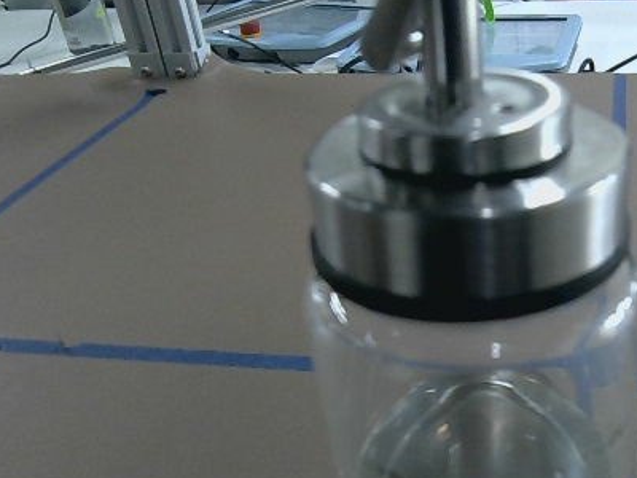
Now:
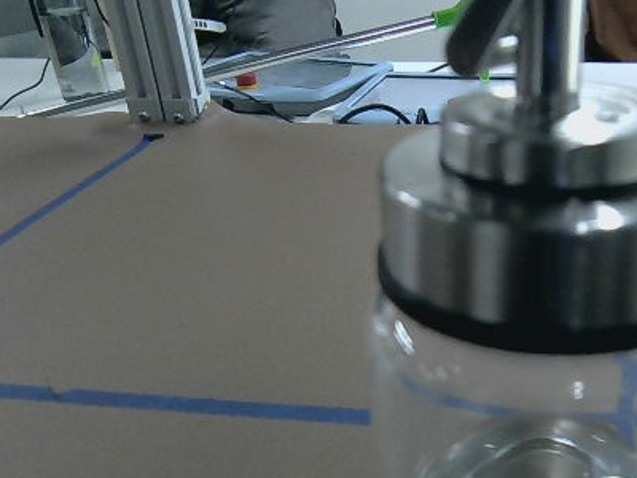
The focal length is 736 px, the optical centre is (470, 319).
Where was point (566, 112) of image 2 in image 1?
[469, 102]
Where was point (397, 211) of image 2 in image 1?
[320, 200]
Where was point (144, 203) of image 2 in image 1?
[147, 159]
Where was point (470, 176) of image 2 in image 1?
[384, 166]
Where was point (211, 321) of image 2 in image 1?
[211, 275]
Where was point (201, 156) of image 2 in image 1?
[202, 111]
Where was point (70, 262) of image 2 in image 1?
[78, 220]
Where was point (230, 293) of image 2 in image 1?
[230, 248]
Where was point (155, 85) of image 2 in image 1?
[155, 39]
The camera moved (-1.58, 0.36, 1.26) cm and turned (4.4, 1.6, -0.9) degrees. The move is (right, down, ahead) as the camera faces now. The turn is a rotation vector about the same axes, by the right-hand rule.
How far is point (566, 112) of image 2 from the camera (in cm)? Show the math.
In image 1: (469, 102)
Lens distortion: small
Corrected for the turn = (469, 102) rotated by (-4.4, -1.6, 0.9) degrees = (452, 162)
Disparity in x = 452 − 566 = -114 px
Pixels from centre = 452 − 470 = -18 px
Depth = (focal length × move right − pixels from centre × move ahead) ÷ disparity = (736 × (-1.58) − (-18) × 1.26) ÷ (-114) = (-1162.88 − (-22.68)) ÷ (-114) = -1140.2 ÷ (-114) = 10.0 cm
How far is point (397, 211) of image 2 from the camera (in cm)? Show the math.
In image 1: (320, 200)
Lens distortion: small
Corrected for the turn = (320, 200) rotated by (-4.4, -1.6, 0.9) degrees = (301, 254)
Disparity in x = 301 − 397 = -96 px
Pixels from centre = 301 − 470 = -169 px
Depth = (focal length × move right − pixels from centre × move ahead) ÷ disparity = (736 × (-1.58) − (-169) × 1.26) ÷ (-96) = (-1162.88 − (-212.94)) ÷ (-96) = -949.94 ÷ (-96) = 9.9 cm
